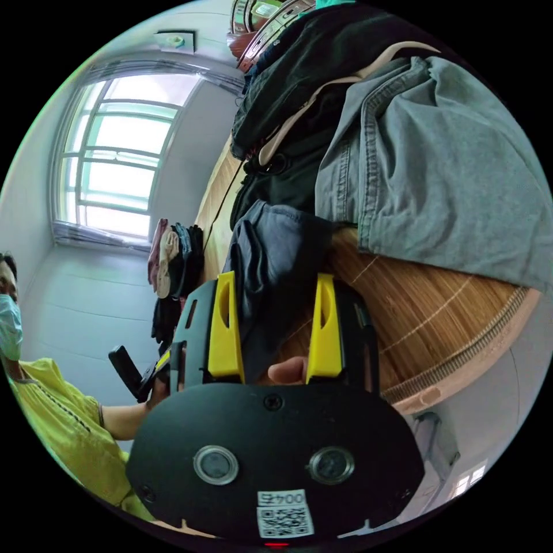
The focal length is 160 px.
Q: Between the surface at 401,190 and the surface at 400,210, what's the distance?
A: In the real scene, the surface at 401,190 and the surface at 400,210 are separated by 1.8 centimetres, point to point.
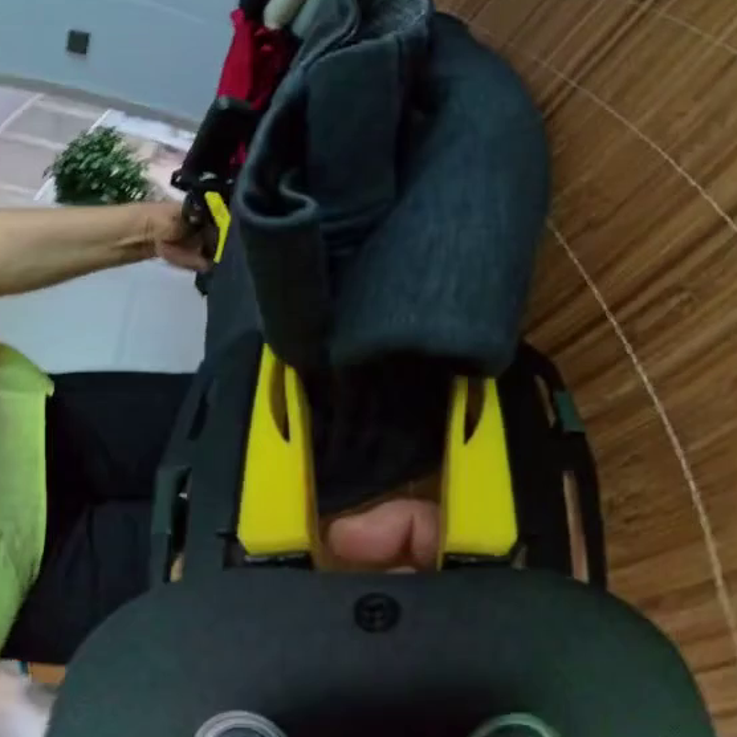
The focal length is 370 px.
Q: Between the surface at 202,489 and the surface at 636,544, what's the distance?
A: In the real scene, the surface at 202,489 and the surface at 636,544 are separated by 12.7 centimetres, point to point.
